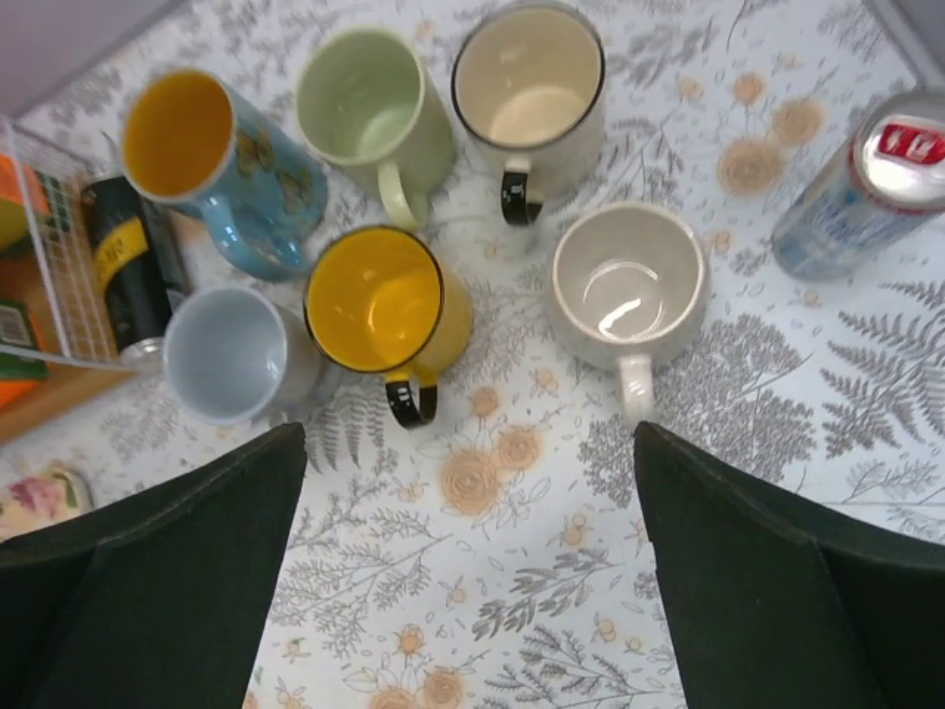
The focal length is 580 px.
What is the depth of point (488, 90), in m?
0.375
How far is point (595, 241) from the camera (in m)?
0.349
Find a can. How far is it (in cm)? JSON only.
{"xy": [877, 191], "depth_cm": 23.9}
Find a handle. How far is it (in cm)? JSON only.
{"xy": [635, 368], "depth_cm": 30.9}
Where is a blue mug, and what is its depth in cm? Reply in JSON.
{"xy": [204, 155], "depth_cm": 38.6}
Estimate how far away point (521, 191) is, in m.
0.333
